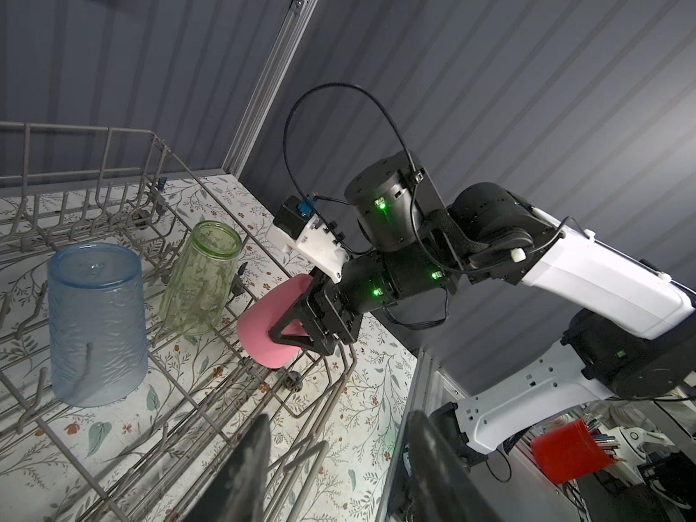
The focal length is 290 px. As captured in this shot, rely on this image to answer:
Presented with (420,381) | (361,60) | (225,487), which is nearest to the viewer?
(225,487)

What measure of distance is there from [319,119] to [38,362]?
26.06 inches

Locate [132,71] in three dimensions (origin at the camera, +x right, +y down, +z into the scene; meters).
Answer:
(-0.360, -0.296, 0.474)

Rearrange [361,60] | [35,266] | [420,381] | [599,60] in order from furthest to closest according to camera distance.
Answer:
[420,381] > [361,60] > [599,60] > [35,266]

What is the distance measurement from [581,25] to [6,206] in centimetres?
95.0

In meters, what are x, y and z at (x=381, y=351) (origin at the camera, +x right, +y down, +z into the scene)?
(0.080, 0.203, 0.706)

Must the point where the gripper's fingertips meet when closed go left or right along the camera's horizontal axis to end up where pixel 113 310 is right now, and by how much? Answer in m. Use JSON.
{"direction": "left", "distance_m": 0.208}

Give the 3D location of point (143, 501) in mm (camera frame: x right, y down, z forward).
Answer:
(-215, 237, 300)

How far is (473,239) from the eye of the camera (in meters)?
0.249

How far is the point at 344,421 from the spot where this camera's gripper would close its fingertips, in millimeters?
474

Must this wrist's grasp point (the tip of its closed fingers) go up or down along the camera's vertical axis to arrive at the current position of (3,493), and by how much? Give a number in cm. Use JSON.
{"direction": "down", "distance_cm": 14.5}

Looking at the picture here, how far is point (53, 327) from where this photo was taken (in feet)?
0.815

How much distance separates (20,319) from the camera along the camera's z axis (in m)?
0.335

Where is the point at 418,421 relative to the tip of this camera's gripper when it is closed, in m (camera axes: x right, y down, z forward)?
(0.024, -0.005, -0.007)

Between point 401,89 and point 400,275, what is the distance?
0.520 meters

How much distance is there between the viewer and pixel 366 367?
2.104 feet

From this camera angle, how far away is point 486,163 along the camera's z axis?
627 mm

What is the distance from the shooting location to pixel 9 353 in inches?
12.24

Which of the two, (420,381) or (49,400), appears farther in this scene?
(420,381)

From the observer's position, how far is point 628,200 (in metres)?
0.564

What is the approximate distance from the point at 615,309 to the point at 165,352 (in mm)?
551

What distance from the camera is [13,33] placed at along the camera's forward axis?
1.115 ft

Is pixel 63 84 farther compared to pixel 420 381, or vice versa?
pixel 420 381

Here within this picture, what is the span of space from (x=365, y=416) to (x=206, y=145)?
693mm

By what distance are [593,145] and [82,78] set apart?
34.12 inches

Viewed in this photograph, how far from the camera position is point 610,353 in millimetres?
350

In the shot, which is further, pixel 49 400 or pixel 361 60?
pixel 361 60
